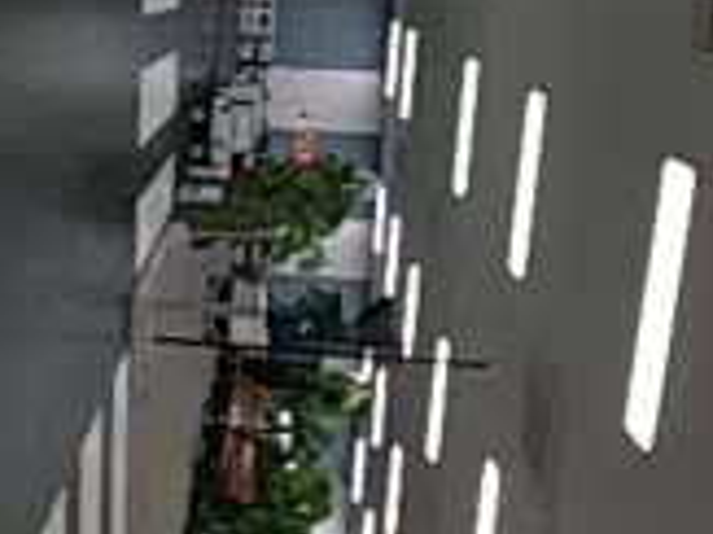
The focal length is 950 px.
Does the surface at (557, 492) sit beyond the 1000 centimetres mark from the camera?
no
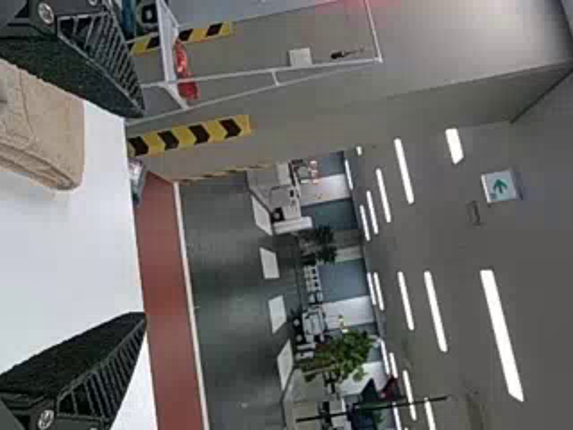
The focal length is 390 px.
Does the surface at (88, 258) sit beyond the 100 centimetres mark from the camera?
no
